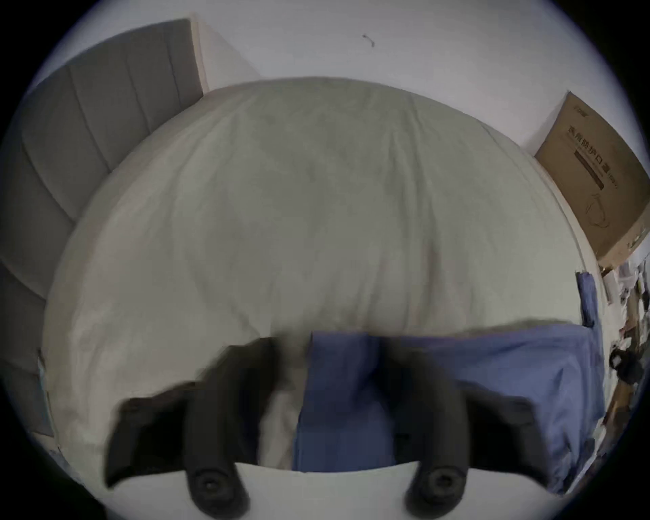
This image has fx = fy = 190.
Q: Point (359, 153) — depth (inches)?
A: 7.5
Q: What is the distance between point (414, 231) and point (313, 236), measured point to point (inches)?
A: 3.1
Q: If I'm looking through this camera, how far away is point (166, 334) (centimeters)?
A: 9.5
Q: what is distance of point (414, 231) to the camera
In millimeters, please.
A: 142
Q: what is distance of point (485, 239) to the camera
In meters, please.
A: 0.145
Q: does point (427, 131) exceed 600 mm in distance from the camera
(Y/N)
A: N
